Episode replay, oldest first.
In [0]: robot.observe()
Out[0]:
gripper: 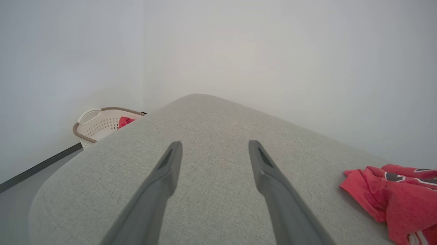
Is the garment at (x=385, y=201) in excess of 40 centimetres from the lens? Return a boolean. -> false
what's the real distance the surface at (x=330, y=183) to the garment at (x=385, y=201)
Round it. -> about 8 centimetres
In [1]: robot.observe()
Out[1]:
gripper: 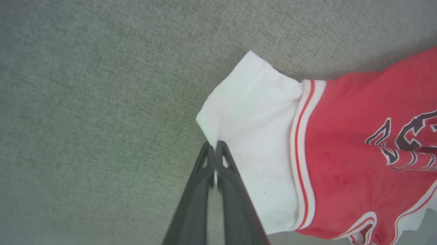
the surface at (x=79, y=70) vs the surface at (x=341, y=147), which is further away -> the surface at (x=341, y=147)
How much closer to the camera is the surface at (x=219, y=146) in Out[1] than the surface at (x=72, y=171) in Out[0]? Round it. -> 15 centimetres
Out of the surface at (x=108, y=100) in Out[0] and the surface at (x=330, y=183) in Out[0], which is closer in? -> the surface at (x=330, y=183) in Out[0]
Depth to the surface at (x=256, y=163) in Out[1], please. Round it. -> about 13 centimetres
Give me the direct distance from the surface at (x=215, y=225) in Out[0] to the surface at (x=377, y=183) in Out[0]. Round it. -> about 27 centimetres
